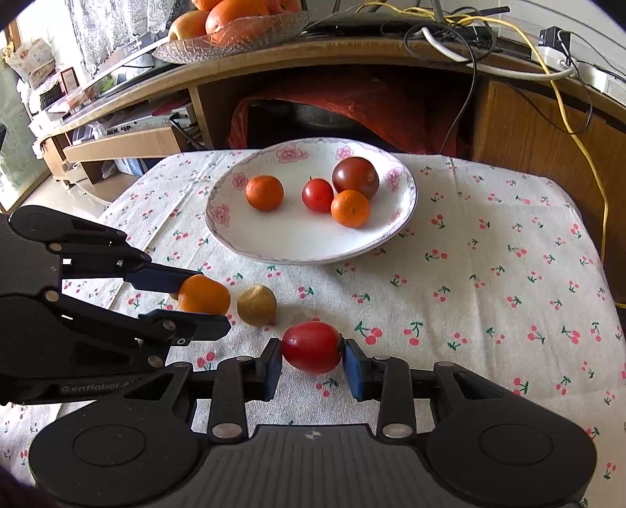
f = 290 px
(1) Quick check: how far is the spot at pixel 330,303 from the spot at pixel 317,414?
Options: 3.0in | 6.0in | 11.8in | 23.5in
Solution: 3.0in
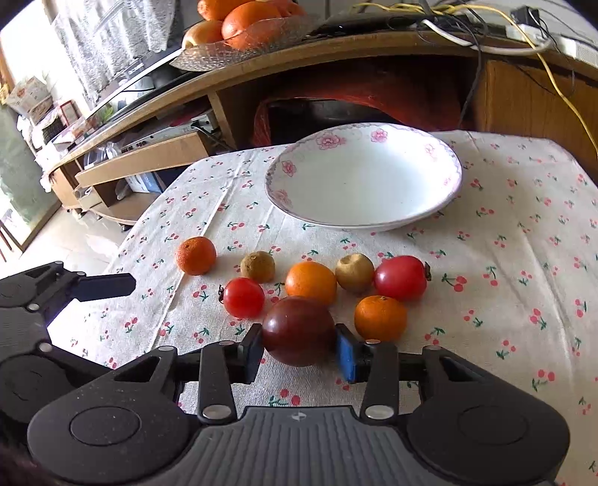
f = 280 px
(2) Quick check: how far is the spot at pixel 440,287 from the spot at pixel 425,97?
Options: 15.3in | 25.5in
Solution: 15.3in
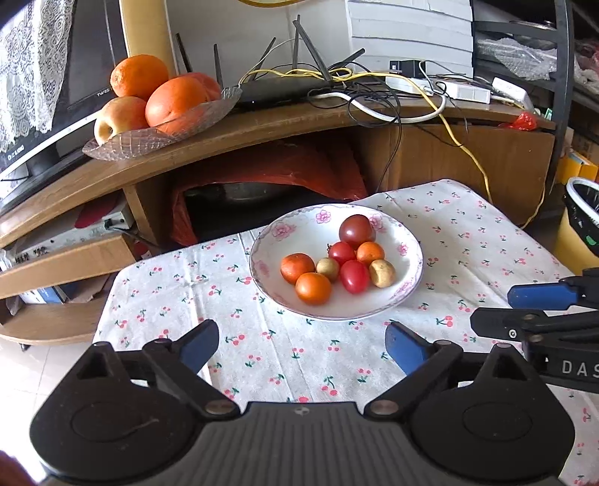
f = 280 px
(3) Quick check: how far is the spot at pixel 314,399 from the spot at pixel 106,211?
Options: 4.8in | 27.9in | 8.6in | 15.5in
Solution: 15.5in
